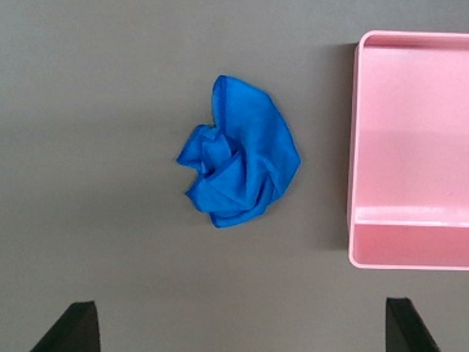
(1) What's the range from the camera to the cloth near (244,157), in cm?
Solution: 56.0 cm
